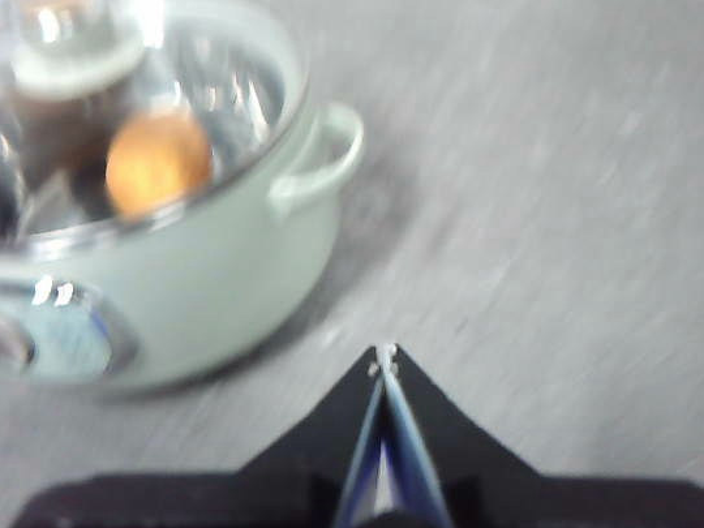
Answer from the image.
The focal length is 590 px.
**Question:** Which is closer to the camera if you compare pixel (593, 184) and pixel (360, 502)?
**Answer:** The closer one is pixel (360, 502).

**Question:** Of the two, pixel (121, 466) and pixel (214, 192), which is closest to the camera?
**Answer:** Closer: pixel (214, 192)

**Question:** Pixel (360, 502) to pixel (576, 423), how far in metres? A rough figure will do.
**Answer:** approx 0.26 meters

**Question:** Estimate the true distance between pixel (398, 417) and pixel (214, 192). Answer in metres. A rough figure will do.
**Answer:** About 0.20 meters.

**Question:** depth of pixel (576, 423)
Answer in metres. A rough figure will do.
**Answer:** 0.32 meters.

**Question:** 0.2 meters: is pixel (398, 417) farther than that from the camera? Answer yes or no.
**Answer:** No.

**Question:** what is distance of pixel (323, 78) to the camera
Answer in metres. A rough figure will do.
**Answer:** I'd say 0.59 meters.

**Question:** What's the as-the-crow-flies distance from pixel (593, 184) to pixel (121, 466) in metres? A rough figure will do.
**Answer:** Best guess: 0.38 meters.

